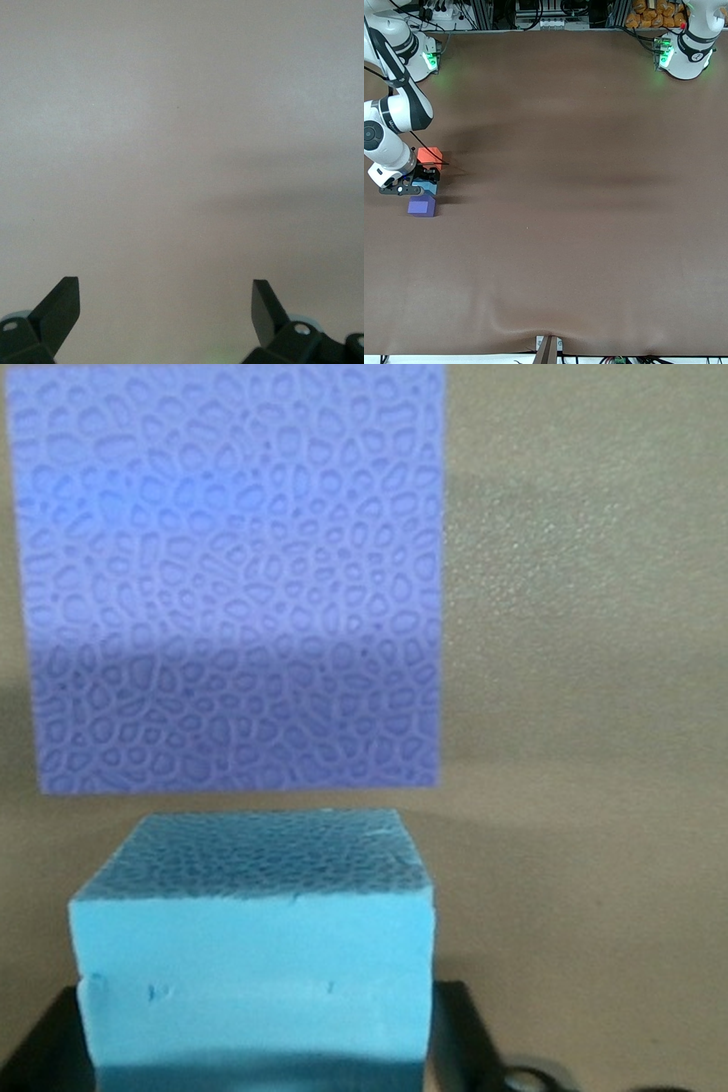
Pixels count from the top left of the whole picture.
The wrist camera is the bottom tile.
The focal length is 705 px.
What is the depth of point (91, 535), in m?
0.089
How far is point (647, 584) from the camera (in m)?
0.151
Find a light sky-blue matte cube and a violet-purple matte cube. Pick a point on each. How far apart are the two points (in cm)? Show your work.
Light sky-blue matte cube: pixel (253, 960), depth ≈ 11.6 cm
Violet-purple matte cube: pixel (223, 579), depth ≈ 9.0 cm
Offset in the image plane ≈ 5.6 cm
Depth offset = 11.6 - 9.0 = 2.6 cm
Distance = sqrt(offset in the image plane^2 + depth offset^2) = sqrt(5.6^2 + 2.6^2) = 6.2 cm
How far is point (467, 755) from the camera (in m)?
0.157
